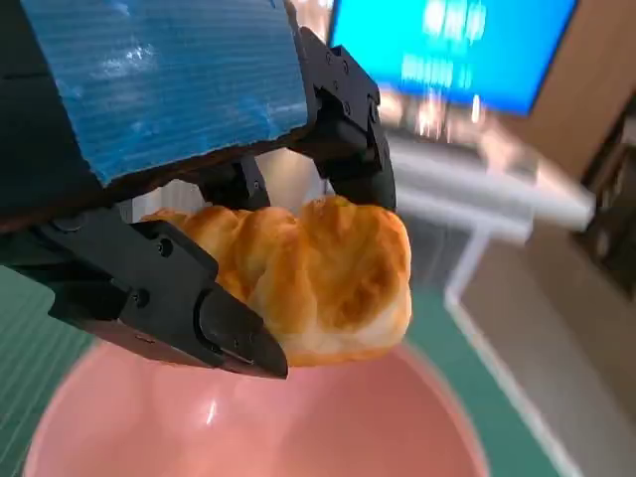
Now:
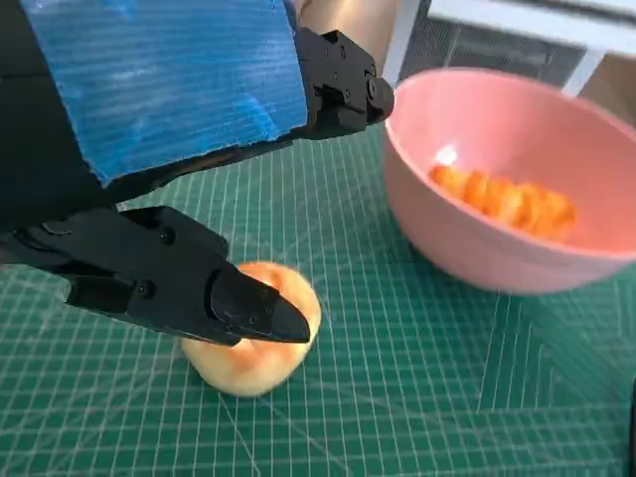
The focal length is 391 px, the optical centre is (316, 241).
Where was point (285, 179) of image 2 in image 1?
[23, 416]
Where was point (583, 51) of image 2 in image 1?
[474, 229]
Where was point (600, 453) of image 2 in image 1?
out of view
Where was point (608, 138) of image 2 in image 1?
[425, 397]
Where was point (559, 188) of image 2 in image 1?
[380, 455]
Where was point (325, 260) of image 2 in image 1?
out of view
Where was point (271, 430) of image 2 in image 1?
out of view
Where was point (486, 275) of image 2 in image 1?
out of view
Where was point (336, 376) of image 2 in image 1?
out of view
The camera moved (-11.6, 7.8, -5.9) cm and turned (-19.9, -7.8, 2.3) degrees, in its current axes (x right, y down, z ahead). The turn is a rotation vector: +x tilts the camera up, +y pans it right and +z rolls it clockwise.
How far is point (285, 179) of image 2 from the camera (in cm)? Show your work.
Match in image 1: (23, 416)
Lens distortion: small
With the camera's turn undone = (23, 416) rotated by (19.9, 7.8, -2.3) degrees = (122, 271)
Parallax in x = 122 − 285 = -163 px
Pixels from centre = 122 − 316 = -194 px
Depth = (focal length × move right − pixels from centre × move ahead) / parallax = (391 × (-11.6) − (-194) × (-5.9)) / (-163) = (-4535.6 − 1144.6) / (-163) = -5680.2 / (-163) = 34.8 cm
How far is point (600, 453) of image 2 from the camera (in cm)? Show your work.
Match in image 1: out of view, so can't triangulate
Depth ≈ 21.8 cm
